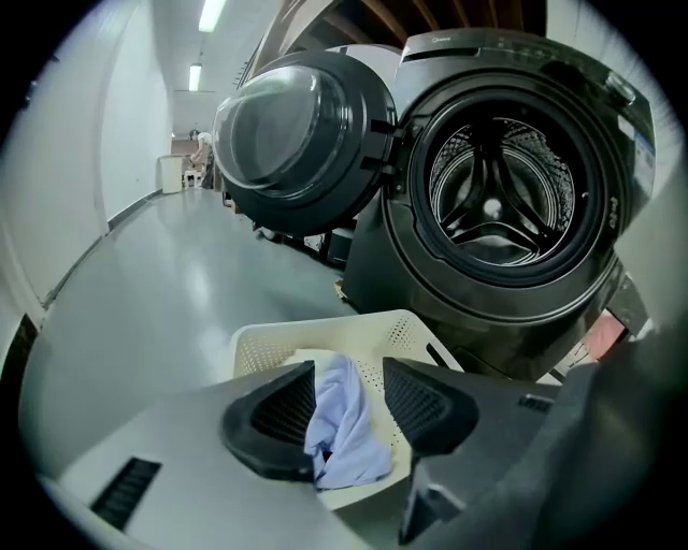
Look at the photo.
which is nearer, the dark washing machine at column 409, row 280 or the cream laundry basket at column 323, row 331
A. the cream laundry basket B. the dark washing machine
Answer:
A. the cream laundry basket
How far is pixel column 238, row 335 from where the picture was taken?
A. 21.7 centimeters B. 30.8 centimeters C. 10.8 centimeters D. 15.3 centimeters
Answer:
A. 21.7 centimeters
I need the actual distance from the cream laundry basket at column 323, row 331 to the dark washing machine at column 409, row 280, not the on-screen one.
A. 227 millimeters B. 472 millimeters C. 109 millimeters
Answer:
A. 227 millimeters
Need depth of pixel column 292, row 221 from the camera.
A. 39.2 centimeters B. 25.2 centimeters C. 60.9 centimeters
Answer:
A. 39.2 centimeters
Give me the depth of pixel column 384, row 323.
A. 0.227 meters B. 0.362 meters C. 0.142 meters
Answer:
B. 0.362 meters
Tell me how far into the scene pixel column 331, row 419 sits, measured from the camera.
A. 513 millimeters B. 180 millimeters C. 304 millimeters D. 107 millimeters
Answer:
B. 180 millimeters
